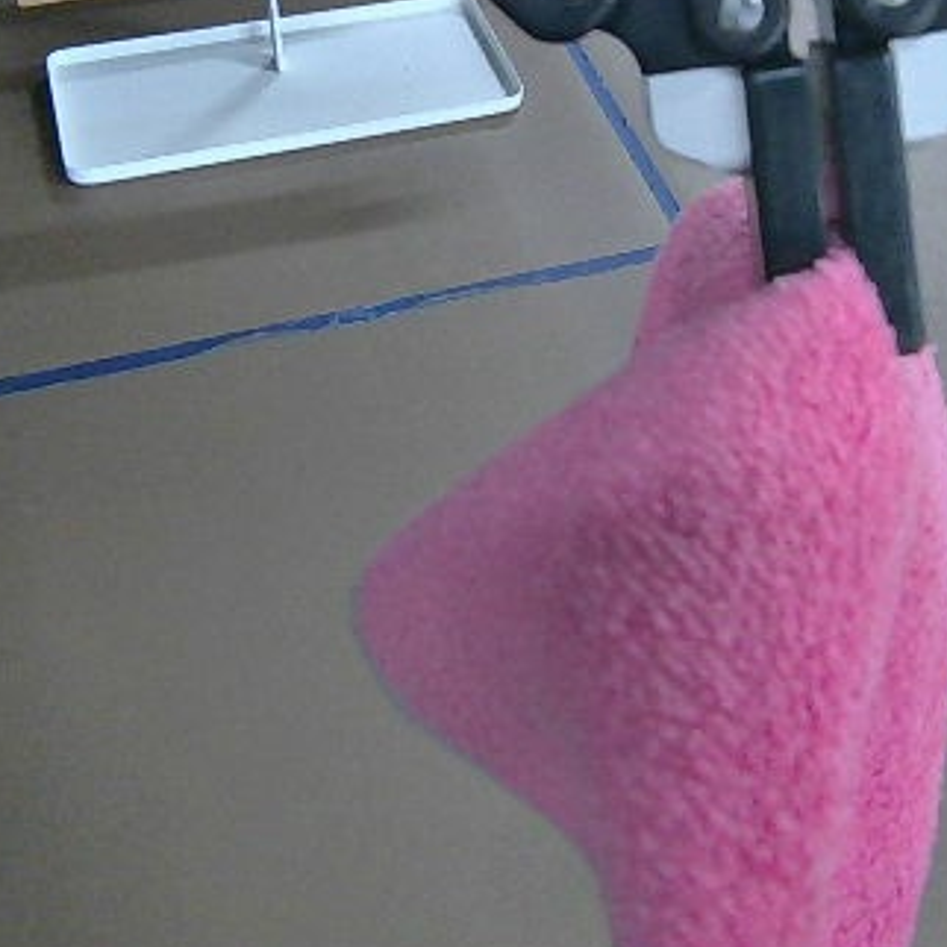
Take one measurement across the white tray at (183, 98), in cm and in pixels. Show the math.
Real size ≈ 24.4 cm
Edges: (57, 119), (505, 52)
Size in the image = √((505 − 57)² + (119 − 52)²) = 453 px
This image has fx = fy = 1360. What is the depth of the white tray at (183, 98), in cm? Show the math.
Depth = focal length × real size ÷ size in the image = 1360 × 24.4 ÷ 453 = 73.3 cm
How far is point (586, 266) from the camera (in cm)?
65.7
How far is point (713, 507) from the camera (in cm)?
15.0
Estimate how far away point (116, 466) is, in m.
0.554
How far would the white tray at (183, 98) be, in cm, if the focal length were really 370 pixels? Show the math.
Depth = focal length × real size ÷ size in the image = 370 × 24.4 ÷ 453 = 19.9 cm
